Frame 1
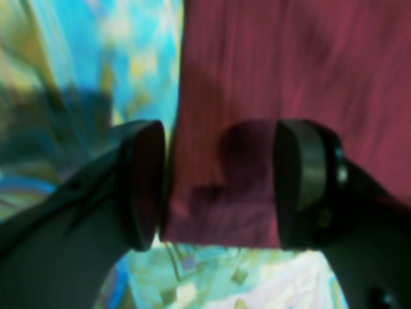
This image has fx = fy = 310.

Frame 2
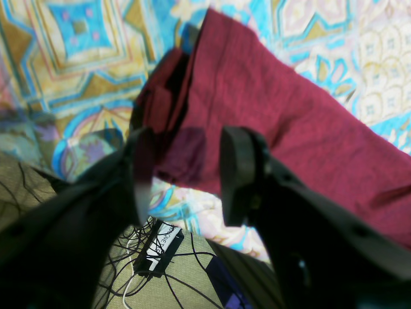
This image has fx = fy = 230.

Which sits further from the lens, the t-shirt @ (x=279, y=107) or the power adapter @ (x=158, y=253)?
The power adapter
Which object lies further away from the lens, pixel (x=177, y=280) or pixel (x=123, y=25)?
Pixel (x=177, y=280)
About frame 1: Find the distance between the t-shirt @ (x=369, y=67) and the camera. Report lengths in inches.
Roughly 5.6 in
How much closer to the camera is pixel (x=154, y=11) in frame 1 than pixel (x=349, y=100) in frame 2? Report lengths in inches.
3.9 in
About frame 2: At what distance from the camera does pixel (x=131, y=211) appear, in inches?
Roughly 3.6 in
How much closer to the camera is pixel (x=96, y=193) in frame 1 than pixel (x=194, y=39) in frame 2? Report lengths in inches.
3.3 in
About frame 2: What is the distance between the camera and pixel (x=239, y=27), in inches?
Roughly 6.5 in
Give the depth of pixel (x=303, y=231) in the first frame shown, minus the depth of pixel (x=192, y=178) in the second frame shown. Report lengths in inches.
-3.2 in
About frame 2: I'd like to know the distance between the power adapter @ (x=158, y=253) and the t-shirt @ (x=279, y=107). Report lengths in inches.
Roughly 36.6 in
